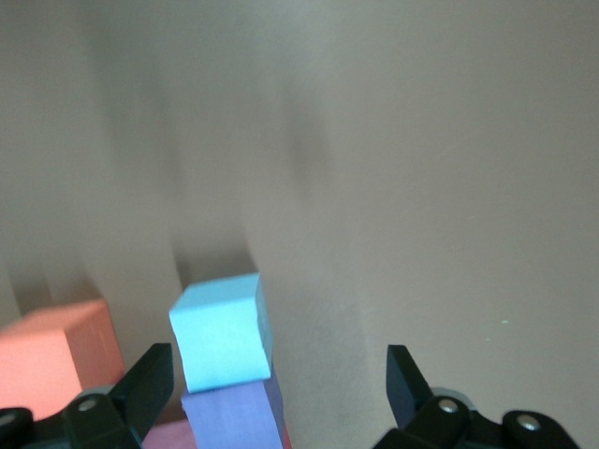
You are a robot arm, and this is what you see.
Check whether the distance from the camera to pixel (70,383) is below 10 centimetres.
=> Nope.
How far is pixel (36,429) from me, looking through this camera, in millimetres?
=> It's roughly 100 millimetres from the lens.
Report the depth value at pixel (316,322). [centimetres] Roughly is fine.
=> Its depth is about 31 centimetres.
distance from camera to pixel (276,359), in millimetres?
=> About 316 millimetres.
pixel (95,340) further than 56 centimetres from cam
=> Nope.
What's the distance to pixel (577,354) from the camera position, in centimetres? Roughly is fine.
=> 33 centimetres.
